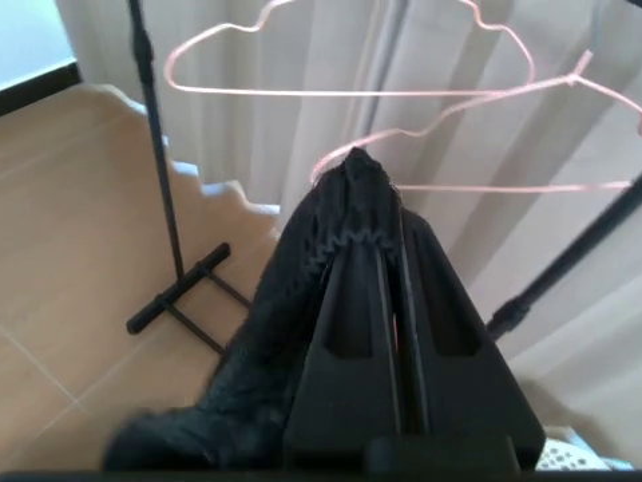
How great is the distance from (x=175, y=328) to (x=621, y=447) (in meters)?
1.310

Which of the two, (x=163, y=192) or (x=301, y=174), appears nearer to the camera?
(x=163, y=192)

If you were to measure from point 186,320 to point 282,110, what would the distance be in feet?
2.196

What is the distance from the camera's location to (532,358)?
114.4 centimetres

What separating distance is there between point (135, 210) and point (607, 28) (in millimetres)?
1423

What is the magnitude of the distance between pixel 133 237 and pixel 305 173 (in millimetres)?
645

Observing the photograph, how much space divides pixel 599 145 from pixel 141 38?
30.38 inches

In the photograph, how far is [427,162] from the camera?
964 mm

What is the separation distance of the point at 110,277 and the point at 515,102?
4.034 feet

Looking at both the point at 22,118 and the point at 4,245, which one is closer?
the point at 4,245

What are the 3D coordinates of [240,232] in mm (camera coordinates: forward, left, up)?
(1541, 279, 31)

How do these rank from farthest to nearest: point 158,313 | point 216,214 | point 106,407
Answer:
point 216,214 → point 158,313 → point 106,407

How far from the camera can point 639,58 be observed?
574mm

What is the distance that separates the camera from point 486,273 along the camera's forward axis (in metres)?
1.021

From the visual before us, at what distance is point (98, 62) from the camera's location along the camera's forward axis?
5.643 ft

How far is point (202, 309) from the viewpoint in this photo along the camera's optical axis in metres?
1.359

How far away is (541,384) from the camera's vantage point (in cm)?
120.9

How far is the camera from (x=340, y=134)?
1.081 meters

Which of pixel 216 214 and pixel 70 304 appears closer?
pixel 70 304

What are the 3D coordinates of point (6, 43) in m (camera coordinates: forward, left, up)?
(1.567, 1.081, 0.680)

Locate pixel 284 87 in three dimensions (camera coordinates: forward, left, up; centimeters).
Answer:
(108.7, 9.0, 38.1)

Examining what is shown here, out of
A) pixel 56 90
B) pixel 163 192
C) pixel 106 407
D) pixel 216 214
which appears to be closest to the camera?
pixel 163 192

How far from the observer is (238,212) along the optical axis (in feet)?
5.223
